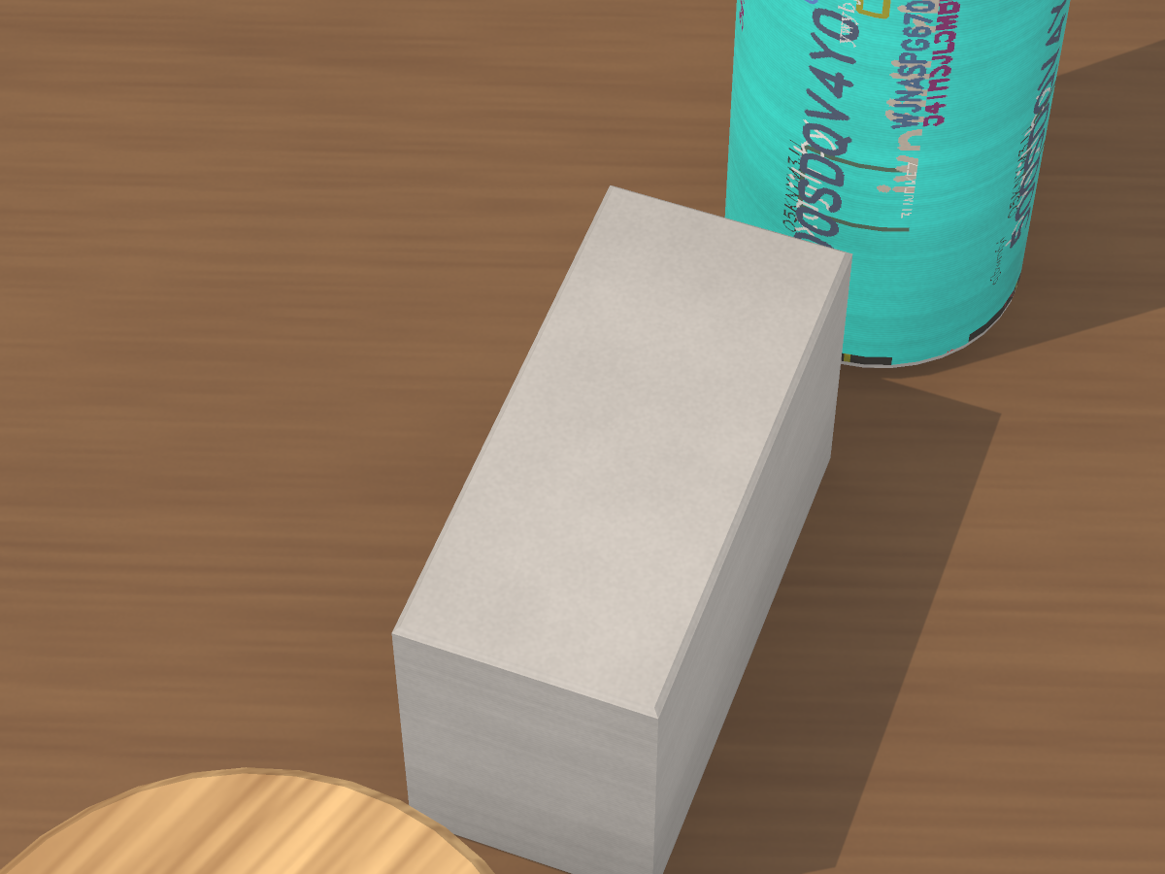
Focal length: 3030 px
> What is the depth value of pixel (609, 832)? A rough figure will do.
455 mm.
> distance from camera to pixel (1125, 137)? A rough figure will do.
561 mm.
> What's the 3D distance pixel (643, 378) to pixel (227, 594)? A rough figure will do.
89 mm.
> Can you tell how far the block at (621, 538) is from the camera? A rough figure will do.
440 mm.
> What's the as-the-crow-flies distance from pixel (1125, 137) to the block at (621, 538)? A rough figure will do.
169 mm.
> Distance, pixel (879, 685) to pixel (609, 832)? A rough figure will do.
60 mm.
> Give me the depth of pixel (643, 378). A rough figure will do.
457 mm.
